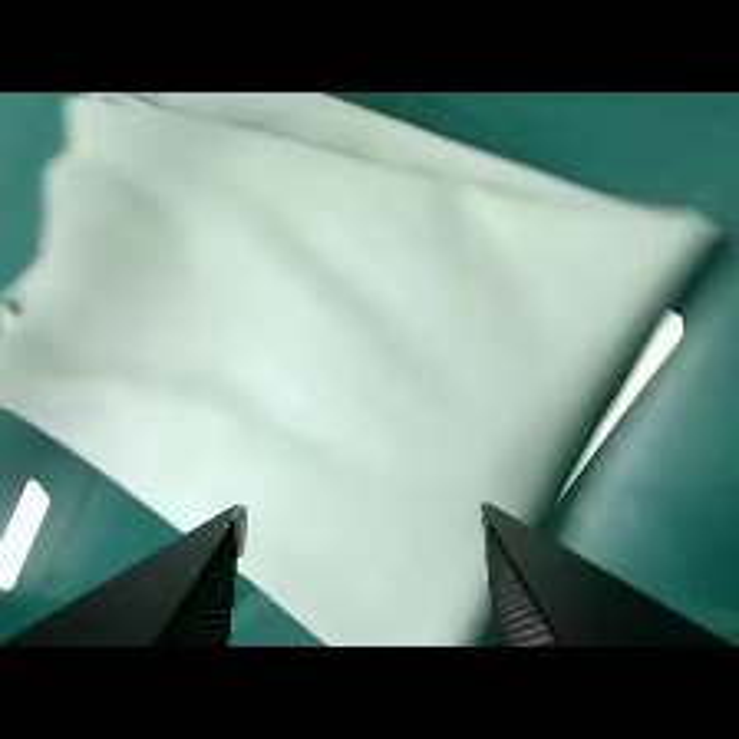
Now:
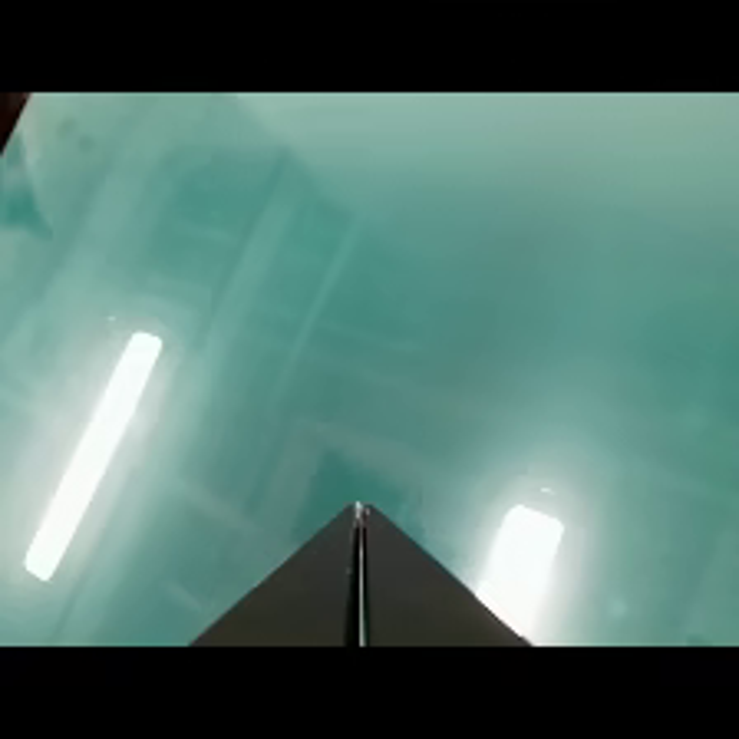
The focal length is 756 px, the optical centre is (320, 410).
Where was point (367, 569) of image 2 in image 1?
on the gripper
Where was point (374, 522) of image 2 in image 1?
on the gripper
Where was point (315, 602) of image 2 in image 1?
on the gripper
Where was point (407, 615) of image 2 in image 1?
on the gripper
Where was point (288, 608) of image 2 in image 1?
on the gripper
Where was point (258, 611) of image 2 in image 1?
on the gripper
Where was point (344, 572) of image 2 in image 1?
on the gripper
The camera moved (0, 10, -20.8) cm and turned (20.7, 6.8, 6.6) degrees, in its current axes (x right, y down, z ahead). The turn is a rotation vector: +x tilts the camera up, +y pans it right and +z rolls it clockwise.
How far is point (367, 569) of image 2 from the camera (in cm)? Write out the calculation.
Match in image 1: it moves with the camera, so can't triangulate
Depth ≈ 13.5 cm
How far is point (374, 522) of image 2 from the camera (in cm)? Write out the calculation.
Match in image 1: it moves with the camera, so can't triangulate
Depth ≈ 15.9 cm
